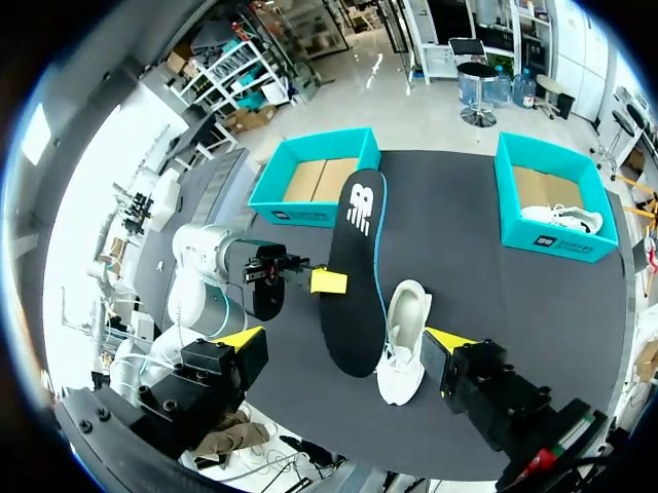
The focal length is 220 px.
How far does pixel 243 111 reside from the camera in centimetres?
278.2

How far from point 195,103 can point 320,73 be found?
258.6 centimetres

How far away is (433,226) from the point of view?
0.551m

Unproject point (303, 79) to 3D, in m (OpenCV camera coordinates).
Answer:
(-0.639, -2.661, 2.482)

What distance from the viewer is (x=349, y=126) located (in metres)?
2.080

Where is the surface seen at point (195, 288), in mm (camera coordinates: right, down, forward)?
(-258, 61, 304)

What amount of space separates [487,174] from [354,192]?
1.802 ft

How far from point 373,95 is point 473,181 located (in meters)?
2.419

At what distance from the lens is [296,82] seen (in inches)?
94.94

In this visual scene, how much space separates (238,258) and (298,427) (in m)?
0.545

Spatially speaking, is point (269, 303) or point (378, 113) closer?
point (269, 303)

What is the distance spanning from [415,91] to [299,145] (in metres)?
2.200

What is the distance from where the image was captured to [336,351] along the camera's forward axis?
0.865 feet

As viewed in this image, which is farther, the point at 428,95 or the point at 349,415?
the point at 428,95

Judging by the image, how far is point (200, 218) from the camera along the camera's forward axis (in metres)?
1.067

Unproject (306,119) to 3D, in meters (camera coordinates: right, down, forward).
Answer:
(-0.515, -1.784, 2.465)

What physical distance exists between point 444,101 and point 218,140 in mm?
3711

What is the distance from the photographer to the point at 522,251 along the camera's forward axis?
1.408 ft

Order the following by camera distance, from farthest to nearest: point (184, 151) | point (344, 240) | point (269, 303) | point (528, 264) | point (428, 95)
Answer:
point (184, 151), point (428, 95), point (528, 264), point (269, 303), point (344, 240)

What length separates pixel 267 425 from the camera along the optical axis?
1137mm

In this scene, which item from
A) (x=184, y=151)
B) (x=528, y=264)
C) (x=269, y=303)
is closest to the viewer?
(x=269, y=303)

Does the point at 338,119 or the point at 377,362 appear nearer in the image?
the point at 377,362

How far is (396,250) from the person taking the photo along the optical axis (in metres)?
0.568
